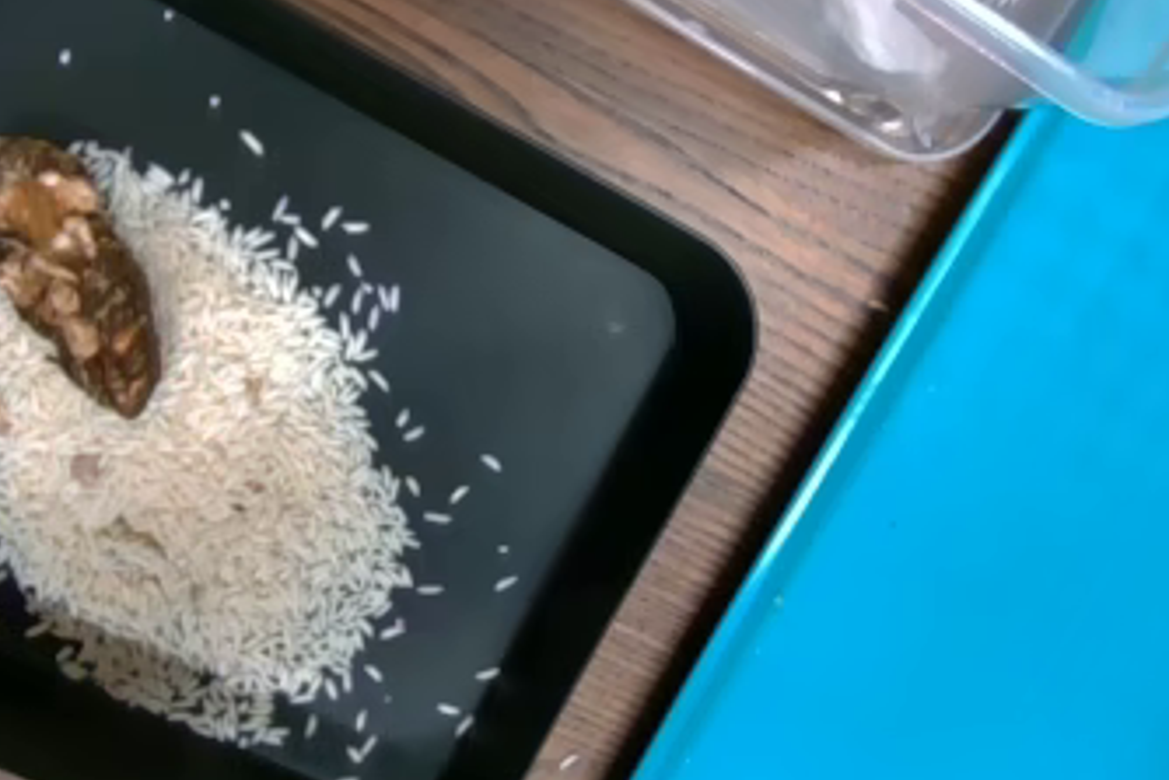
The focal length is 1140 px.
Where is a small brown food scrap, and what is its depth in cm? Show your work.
Location: (50, 253)
Edges: (16, 304), (121, 241)
Apparent size = sqrt((121 - 16)^2 + (304 - 241)^2) = 122 px
True size: about 2.7 cm
Depth = focal length * true size / apparent size = 1140 * 2.7 / 122 = 25.2 cm
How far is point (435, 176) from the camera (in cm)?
28.3
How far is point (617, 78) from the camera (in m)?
0.286
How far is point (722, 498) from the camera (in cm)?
31.4
